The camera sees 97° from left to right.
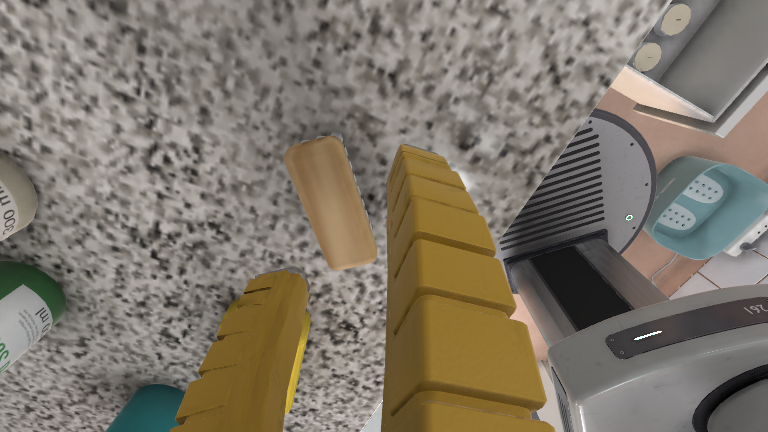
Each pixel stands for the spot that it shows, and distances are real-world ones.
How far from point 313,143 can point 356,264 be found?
80 millimetres

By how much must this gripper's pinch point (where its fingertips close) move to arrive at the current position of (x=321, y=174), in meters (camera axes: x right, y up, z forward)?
(-0.032, 0.045, 0.047)

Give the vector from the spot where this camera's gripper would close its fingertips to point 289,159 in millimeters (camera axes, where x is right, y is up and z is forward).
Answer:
(-49, 52, 44)

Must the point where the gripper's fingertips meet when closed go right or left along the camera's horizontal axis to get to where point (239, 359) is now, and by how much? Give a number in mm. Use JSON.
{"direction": "left", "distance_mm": 41}

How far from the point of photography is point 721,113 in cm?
39.3

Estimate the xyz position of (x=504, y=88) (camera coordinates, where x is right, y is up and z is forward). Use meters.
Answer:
(0.072, 0.076, 0.203)

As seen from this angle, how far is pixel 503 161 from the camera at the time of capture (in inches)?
8.86

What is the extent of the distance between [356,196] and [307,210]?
1.17 inches

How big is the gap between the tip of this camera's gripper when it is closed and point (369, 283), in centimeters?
13.5

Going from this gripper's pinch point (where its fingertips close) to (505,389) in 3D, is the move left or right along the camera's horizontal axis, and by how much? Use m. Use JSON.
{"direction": "right", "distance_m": 0.017}

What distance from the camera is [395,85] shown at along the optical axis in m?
0.201

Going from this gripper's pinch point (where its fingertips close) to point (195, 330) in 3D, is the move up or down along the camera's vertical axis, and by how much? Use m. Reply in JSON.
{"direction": "down", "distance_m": 0.076}

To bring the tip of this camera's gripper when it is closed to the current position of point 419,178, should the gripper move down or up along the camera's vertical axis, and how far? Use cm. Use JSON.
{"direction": "up", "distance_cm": 3.1}

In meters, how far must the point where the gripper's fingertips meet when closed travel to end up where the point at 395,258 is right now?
0.069

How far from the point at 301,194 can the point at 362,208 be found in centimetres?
3.6

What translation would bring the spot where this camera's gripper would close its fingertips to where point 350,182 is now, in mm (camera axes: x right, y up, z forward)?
(-17, 41, 52)

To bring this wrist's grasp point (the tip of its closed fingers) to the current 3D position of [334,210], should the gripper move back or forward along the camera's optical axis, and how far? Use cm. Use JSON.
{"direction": "forward", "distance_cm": 5.7}

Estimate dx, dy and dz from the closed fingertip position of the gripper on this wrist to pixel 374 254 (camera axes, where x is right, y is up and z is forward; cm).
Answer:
(-0.4, -0.3, 7.6)

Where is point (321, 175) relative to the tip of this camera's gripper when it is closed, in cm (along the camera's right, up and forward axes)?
(-3.2, 4.4, 4.7)

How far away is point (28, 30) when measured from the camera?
18.5 centimetres
